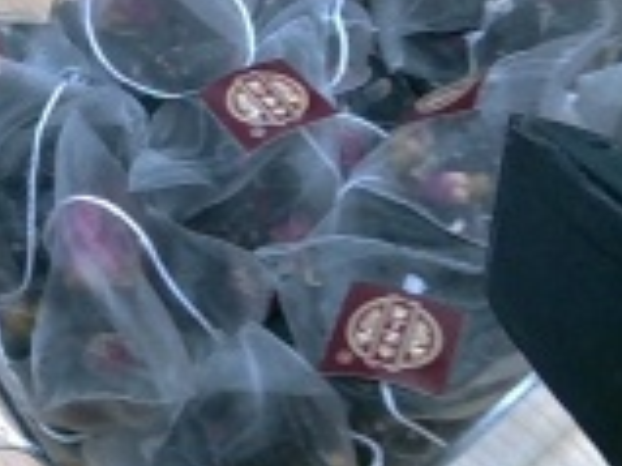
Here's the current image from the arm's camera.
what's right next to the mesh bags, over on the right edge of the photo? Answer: a dark, angular object
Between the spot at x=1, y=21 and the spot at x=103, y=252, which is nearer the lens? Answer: The spot at x=103, y=252.
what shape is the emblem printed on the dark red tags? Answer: the emblem is round.
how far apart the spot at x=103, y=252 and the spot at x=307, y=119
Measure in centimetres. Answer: roughly 4.5 cm
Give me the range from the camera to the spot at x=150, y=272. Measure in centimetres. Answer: About 14.4 cm from the camera.
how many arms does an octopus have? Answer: an octopus has eight arms.
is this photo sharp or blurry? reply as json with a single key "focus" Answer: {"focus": "blurry"}
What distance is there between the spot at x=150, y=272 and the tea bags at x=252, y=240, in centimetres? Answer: Around 2.6 cm, point to point.
